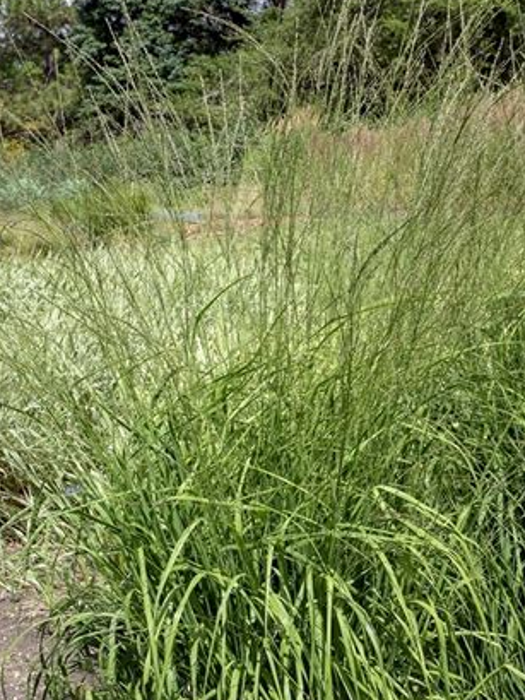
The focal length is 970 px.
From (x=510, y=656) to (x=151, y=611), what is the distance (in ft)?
3.23

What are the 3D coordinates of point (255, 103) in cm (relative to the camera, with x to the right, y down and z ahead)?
(-2, -72, 286)

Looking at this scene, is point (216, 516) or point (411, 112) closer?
point (216, 516)

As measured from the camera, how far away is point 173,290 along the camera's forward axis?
2.34 m

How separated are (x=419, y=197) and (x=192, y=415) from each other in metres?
0.67

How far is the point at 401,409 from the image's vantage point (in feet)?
6.80

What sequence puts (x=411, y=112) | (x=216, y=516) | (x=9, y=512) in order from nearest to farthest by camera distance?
1. (x=216, y=516)
2. (x=411, y=112)
3. (x=9, y=512)

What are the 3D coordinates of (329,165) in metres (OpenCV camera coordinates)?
(0.15, -0.42, 2.24)

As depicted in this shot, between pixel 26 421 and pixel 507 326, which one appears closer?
pixel 507 326

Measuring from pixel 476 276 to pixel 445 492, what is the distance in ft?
1.75

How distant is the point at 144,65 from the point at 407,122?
0.70m

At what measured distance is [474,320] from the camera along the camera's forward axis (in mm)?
2353

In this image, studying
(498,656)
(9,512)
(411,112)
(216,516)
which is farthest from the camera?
(9,512)

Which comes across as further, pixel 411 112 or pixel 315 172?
pixel 411 112

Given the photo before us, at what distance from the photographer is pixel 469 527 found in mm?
2264

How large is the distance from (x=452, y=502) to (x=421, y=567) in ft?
1.01

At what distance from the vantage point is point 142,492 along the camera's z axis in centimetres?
190

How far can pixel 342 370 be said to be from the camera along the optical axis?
1948 millimetres

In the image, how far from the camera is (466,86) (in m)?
2.38

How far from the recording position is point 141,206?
260 cm

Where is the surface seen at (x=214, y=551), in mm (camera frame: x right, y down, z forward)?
(-91, 384, 1839)

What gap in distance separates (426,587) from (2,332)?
107cm

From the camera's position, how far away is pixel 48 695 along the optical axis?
7.52ft
